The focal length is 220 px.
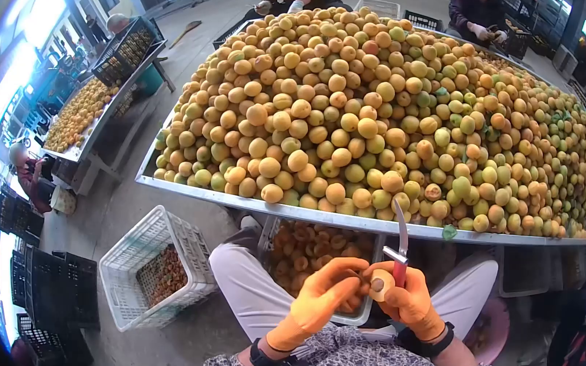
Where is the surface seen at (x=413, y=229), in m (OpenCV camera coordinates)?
(0.249, 0.096, 0.409)

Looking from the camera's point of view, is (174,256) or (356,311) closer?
(356,311)

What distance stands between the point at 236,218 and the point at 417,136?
2.437 ft

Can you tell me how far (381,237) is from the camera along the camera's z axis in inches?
23.16

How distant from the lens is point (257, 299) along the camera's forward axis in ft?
1.44

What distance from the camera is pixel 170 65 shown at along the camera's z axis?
166.7 cm

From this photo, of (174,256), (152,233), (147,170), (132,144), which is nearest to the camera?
(147,170)

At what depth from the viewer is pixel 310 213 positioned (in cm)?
46.8

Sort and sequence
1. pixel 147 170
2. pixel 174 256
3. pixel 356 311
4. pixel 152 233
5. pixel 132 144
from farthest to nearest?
pixel 132 144 → pixel 174 256 → pixel 152 233 → pixel 147 170 → pixel 356 311

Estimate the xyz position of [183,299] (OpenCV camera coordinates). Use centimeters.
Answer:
(-41.2, 42.7, 67.5)

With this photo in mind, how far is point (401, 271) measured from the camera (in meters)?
0.24

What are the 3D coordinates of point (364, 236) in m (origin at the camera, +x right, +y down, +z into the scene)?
(0.228, 0.173, 0.673)

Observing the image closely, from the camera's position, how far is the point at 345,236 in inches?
26.59

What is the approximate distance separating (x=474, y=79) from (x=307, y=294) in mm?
692

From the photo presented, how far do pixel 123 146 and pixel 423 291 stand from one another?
169.5 centimetres

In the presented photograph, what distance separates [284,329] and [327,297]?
7.8 cm

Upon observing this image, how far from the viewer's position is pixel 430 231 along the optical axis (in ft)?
1.31

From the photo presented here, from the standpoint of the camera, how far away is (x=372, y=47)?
482 millimetres

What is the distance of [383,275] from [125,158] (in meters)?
1.57

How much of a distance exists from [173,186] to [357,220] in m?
0.49

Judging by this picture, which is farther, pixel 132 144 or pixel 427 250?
pixel 132 144

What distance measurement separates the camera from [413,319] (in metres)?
0.23
